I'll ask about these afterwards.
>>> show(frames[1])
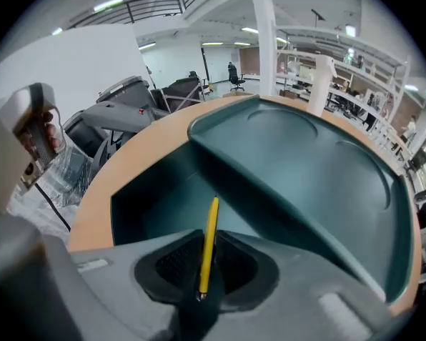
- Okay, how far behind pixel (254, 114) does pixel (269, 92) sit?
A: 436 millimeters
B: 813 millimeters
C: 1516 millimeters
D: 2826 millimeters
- C: 1516 millimeters
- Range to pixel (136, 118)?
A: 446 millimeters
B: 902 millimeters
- A: 446 millimeters
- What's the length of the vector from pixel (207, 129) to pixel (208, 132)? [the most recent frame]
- 9 millimeters.
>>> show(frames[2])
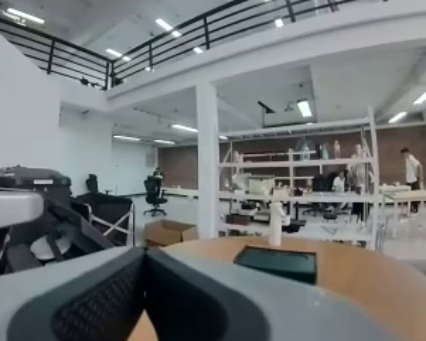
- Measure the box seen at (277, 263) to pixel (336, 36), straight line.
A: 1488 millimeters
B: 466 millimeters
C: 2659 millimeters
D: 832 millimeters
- C: 2659 millimeters
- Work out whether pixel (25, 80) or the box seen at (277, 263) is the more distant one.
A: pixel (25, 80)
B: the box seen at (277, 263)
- A: pixel (25, 80)
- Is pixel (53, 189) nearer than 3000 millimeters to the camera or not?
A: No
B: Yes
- B: Yes
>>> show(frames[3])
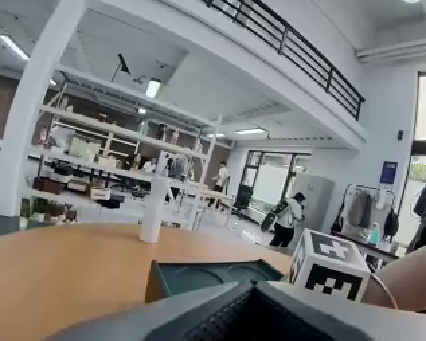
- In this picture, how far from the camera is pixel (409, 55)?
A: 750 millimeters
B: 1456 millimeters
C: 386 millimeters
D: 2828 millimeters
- D: 2828 millimeters
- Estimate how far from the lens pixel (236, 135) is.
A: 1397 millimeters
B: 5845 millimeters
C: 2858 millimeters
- B: 5845 millimeters
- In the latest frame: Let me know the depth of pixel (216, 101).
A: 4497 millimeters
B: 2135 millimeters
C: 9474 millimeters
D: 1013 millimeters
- A: 4497 millimeters
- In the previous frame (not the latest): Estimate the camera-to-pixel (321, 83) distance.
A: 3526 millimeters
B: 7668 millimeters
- A: 3526 millimeters
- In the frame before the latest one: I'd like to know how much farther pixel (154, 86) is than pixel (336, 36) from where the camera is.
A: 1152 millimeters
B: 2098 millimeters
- A: 1152 millimeters
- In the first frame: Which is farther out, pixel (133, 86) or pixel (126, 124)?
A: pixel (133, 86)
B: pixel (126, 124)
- A: pixel (133, 86)
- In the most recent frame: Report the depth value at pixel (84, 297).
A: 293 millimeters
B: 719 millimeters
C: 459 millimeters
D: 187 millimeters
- A: 293 millimeters
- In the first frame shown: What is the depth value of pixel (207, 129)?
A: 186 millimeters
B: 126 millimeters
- B: 126 millimeters
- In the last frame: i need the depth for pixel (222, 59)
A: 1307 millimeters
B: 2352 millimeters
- B: 2352 millimeters
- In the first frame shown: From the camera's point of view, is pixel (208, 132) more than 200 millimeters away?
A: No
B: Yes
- A: No
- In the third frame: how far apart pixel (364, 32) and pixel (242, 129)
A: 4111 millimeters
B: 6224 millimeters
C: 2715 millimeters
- A: 4111 millimeters
